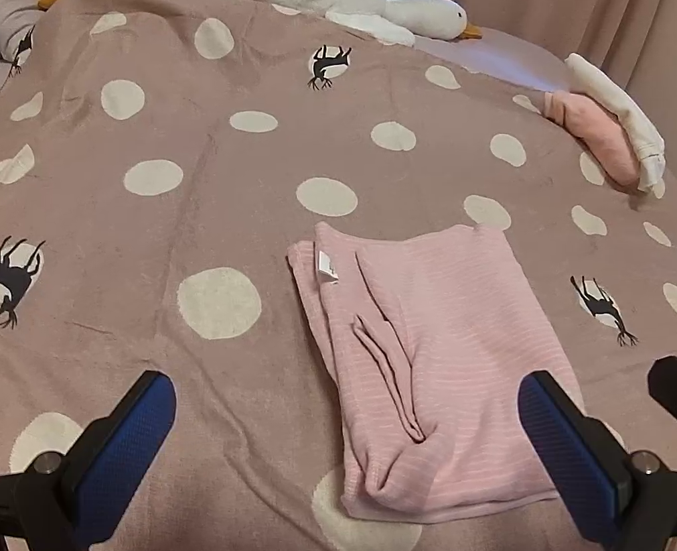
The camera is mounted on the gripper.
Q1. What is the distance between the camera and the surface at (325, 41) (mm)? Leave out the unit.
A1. 627

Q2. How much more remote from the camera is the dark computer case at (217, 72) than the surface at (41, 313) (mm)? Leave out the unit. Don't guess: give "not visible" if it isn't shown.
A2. not visible

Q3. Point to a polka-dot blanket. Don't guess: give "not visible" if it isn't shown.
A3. (161, 248)

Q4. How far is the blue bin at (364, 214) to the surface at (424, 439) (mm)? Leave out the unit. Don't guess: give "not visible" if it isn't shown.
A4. not visible

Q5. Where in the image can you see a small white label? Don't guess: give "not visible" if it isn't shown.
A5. (326, 267)

